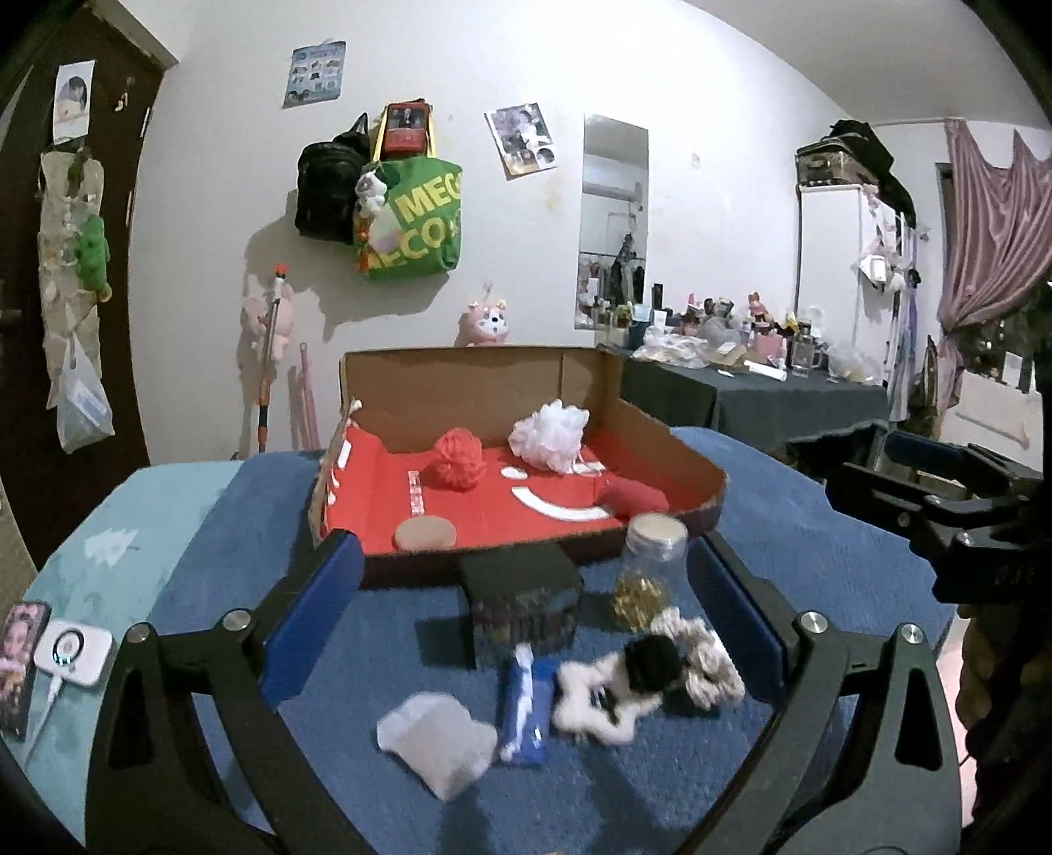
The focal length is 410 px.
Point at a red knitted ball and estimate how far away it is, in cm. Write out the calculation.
Pixel: (458, 464)
Endpoints: (441, 436), (478, 482)
Apparent size = sqrt((478 - 441)**2 + (482 - 436)**2) = 59 px
Physical size ~ 6.5 cm
Depth = focal length * physical size / apparent size = 410 * 6.5 / 59 = 45.2 cm
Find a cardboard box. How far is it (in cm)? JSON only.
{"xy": [414, 396], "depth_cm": 49.7}
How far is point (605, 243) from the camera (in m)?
1.403
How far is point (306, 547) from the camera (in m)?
0.311
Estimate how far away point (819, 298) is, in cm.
159.5
